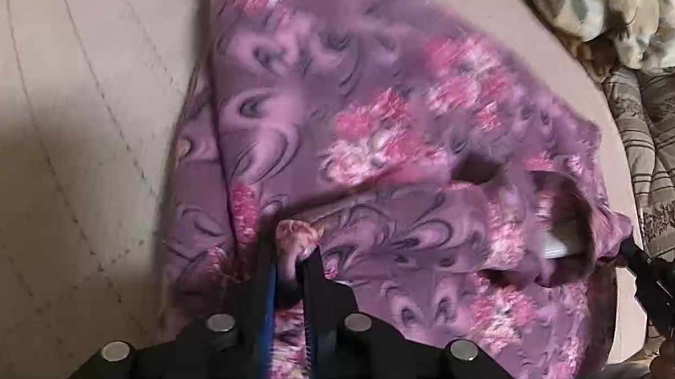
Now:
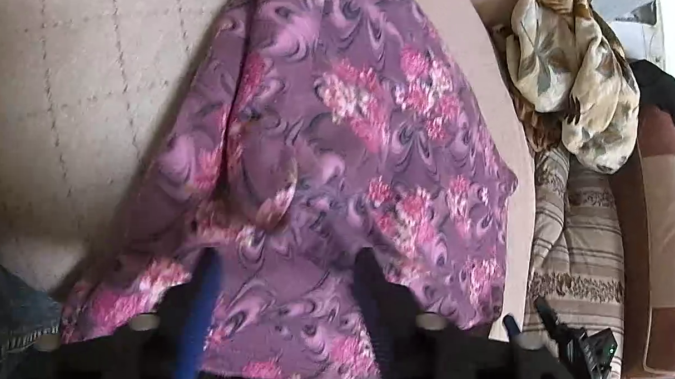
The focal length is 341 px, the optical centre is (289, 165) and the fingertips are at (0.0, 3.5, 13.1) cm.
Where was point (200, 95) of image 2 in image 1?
[177, 256]
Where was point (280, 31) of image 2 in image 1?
[255, 138]
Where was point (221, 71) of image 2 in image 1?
[191, 217]
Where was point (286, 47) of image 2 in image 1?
[269, 156]
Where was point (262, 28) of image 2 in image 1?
[232, 143]
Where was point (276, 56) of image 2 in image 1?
[262, 175]
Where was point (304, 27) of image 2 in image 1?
[284, 109]
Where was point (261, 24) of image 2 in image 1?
[230, 139]
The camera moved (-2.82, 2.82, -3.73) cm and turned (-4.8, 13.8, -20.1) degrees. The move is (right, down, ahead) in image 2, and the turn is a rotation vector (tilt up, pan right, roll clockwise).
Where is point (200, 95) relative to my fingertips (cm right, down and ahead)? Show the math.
Same point in image 1: (177, 256)
Lens distortion: small
Corrected for the turn = (177, 256) rotated by (4.8, -13.8, 20.1) degrees = (57, 172)
Disparity in x = 57 - 200 = -143 px
Pixels from centre = 57 - 289 = -232 px
Depth = (focal length · move right - pixels from centre · move ahead) / disparity = (341 · (-2.82) - (-232) · (-3.73)) / (-143) = (-961.62 - 865.36) / (-143) = -1826.98 / (-143) = 12.8 cm
Right of the camera = (x - centre x) · depth / focal length = (200 - 289) · 12.8 / 341 = -3.3 cm
Down from the camera = (y - centre y) · depth / focal length = (95 - 165) · 12.8 / 341 = -2.6 cm
From the fingertips = (right, down, depth) - fingertips = (-3.3, -2.6, 12.8) - (0.0, 3.5, 13.1) = (-3.3, -6.1, -0.3) cm
Between the fingers? no
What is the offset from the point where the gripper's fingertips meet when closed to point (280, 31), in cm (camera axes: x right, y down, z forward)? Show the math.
Same point in image 1: (255, 138)
Lens distortion: small
Corrected for the turn = (255, 138) rotated by (4.8, -13.8, 20.1) degrees = (187, 82)
Disparity in x = 187 - 280 = -93 px
Pixels from centre = 187 - 289 = -102 px
Depth = (focal length · move right - pixels from centre · move ahead) / disparity = (341 · (-2.82) - (-102) · (-3.73)) / (-93) = (-961.62 - 380.46) / (-93) = -1342.08 / (-93) = 14.4 cm
Right of the camera ≈ -0.4 cm
Down from the camera ≈ -6.0 cm
From the fingertips = (right, down, depth) - fingertips = (-0.4, -6.0, 14.4) - (0.0, 3.5, 13.1) = (-0.4, -9.5, 1.3) cm
Between the fingers? no
